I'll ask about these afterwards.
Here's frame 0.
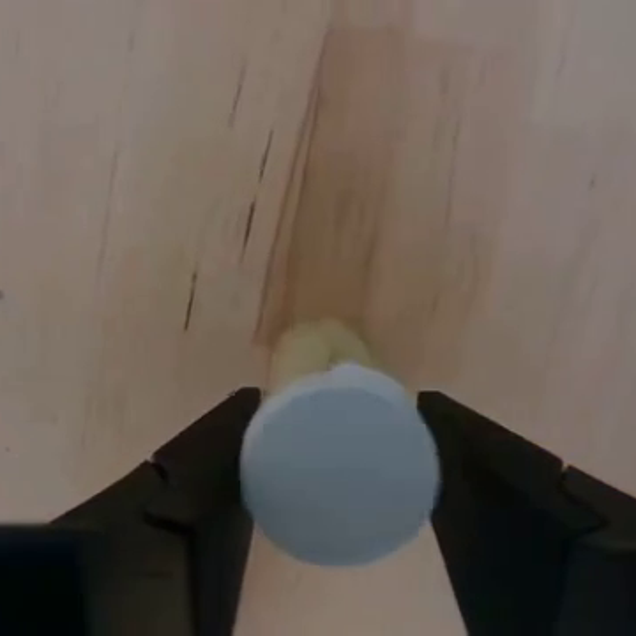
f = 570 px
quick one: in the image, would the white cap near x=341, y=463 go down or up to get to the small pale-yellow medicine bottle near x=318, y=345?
up
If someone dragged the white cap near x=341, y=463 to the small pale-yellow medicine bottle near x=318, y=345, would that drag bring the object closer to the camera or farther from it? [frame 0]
farther
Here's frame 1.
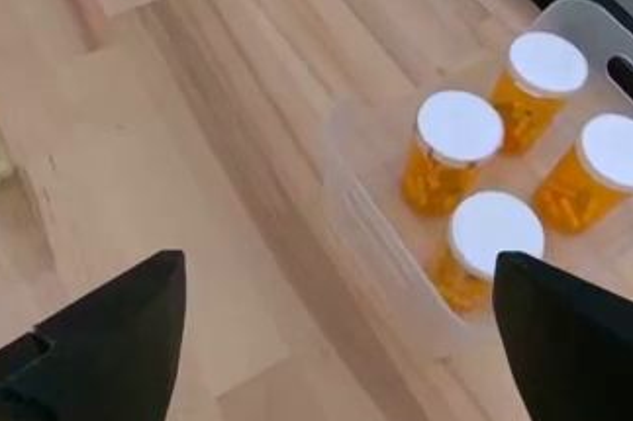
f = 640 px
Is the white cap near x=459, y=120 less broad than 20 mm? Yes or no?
No
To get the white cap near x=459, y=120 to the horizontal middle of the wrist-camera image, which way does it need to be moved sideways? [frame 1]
left
